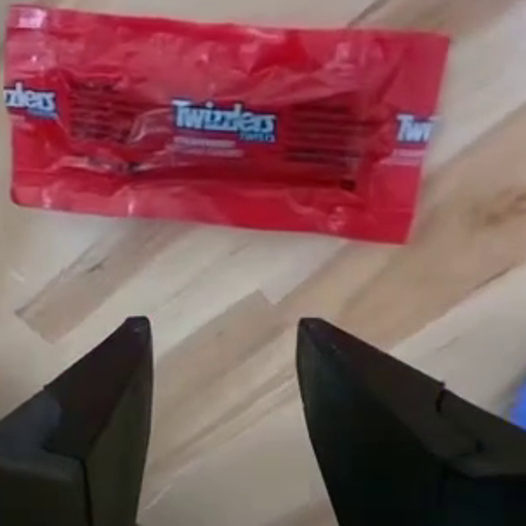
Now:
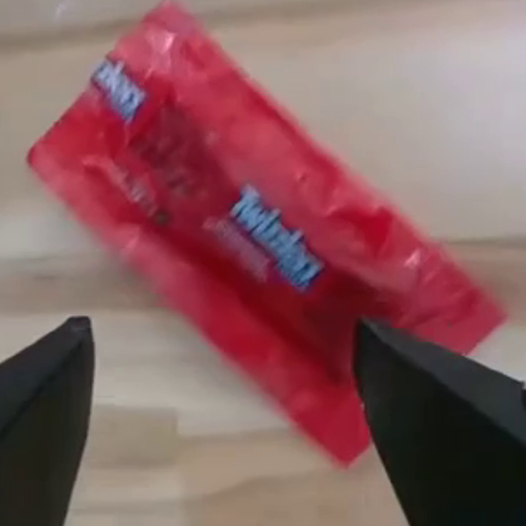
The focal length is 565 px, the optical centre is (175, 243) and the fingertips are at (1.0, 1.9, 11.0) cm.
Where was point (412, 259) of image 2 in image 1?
[340, 55]
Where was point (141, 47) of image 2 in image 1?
[23, 59]
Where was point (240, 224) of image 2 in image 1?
[190, 131]
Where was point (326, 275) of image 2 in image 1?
[282, 116]
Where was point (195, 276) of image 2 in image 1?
[190, 190]
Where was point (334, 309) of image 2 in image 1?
[307, 138]
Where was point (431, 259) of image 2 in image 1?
[355, 42]
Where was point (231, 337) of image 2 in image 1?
[253, 213]
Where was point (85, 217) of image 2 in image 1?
[84, 210]
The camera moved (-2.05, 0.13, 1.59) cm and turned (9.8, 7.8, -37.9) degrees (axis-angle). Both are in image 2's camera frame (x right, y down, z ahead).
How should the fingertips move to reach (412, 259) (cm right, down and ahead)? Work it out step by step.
Match in image 1: (340, 55)
Lens distortion: small
Corrected for the turn = (340, 55) rotated by (-9.8, -7.8, 37.9) degrees = (306, 263)
Parallax in x = 306 - 412 = -106 px
Pixels from centre = 306 - 175 = 131 px
Depth = (focal length * move right - pixels from centre * move ahead) / parallax = (565 * (-2.05) - 131 * 1.59) / (-106) = (-1158.25 - 208.29) / (-106) = -1366.54 / (-106) = 12.9 cm
Right of the camera = (x - centre x) * depth / focal length = (412 - 175) * 12.9 / 565 = 5.4 cm
Down from the camera = (y - centre y) * depth / focal length = (259 - 243) * 12.9 / 565 = 0.4 cm
From the fingertips = (right, down, depth) - fingertips = (5.4, 0.4, 12.9) - (1.0, 1.9, 11.0) = (4.4, -1.5, 1.9) cm
If I closed now, would that point be between the fingertips? no
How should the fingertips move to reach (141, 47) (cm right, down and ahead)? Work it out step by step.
Match in image 1: (23, 59)
Lens distortion: small
Corrected for the turn = (23, 59) rotated by (-9.8, -7.8, 37.9) degrees = (67, 74)
Parallax in x = 67 - 141 = -74 px
Pixels from centre = 67 - 175 = -108 px
Depth = (focal length * move right - pixels from centre * move ahead) / parallax = (565 * (-2.05) - (-108) * 1.59) / (-74) = (-1158.25 - (-171.72)) / (-74) = -986.53 / (-74) = 13.3 cm
Right of the camera = (x - centre x) * depth / focal length = (141 - 175) * 13.3 / 565 = -0.8 cm
Down from the camera = (y - centre y) * depth / focal length = (47 - 243) * 13.3 / 565 = -4.6 cm
From the fingertips = (right, down, depth) - fingertips = (-0.8, -4.6, 13.3) - (1.0, 1.9, 11.0) = (-1.8, -6.5, 2.3) cm
If I closed now, would that point be between the fingertips? no
